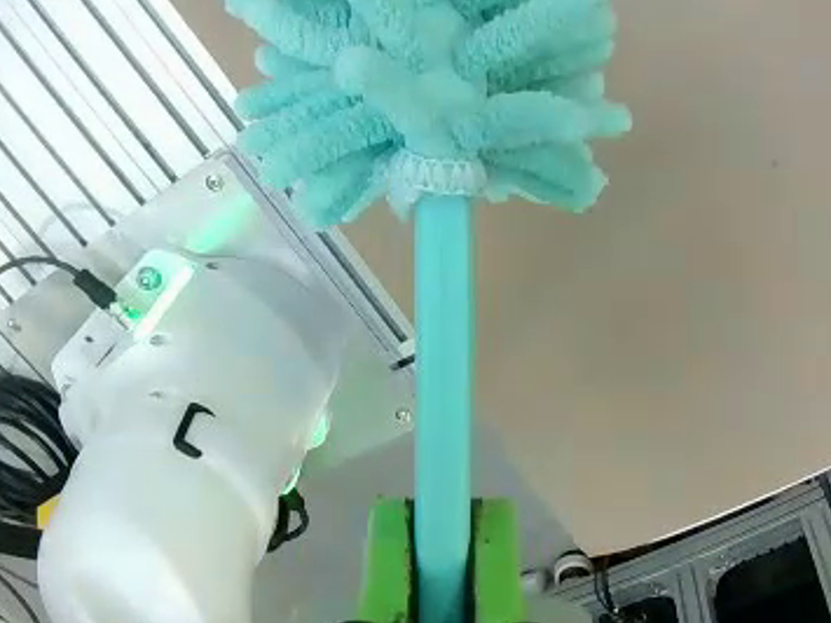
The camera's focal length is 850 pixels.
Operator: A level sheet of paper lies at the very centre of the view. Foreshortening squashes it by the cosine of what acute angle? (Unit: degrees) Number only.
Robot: 32
